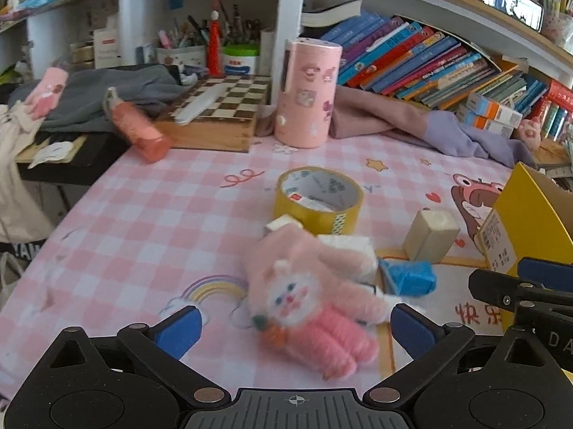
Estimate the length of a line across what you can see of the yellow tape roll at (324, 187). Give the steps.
Physical span ≈ 8.5 cm
Opposite edges: (276, 190), (359, 212)
Apparent span = √((359 - 276)² + (212 - 190)²) = 86 px
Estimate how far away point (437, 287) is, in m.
0.28
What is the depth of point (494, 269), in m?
0.29
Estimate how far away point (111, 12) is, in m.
0.61
